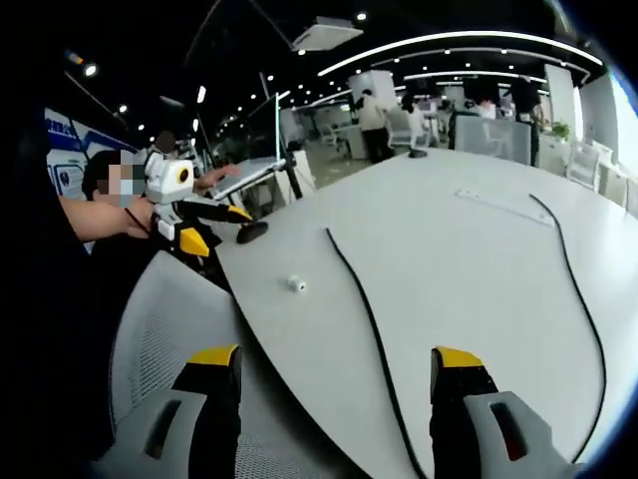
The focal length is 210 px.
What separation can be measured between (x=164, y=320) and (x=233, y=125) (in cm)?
518.7

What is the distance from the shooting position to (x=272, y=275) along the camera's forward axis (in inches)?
15.77

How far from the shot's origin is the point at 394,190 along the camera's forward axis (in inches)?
23.94

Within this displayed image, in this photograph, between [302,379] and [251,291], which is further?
[251,291]

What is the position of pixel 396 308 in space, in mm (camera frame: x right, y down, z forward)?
(93, 84, 271)

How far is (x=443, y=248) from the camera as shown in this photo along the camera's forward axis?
1.123 feet

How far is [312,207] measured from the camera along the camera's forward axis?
64.2 centimetres

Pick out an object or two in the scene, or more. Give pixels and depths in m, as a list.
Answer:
- gland (295, 284): 0.351 m

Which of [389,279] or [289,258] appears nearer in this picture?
[389,279]

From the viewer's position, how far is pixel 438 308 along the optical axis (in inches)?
9.81

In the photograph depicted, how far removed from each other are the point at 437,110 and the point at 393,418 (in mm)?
3896

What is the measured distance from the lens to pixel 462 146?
2.891 ft

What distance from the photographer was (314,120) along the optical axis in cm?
483.3

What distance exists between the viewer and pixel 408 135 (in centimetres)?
244.6

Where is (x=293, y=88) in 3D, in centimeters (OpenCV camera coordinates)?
(-91.0, -412.8, 426.0)

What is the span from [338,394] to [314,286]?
188mm

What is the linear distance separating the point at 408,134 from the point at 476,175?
2.324 m

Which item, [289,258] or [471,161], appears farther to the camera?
[471,161]
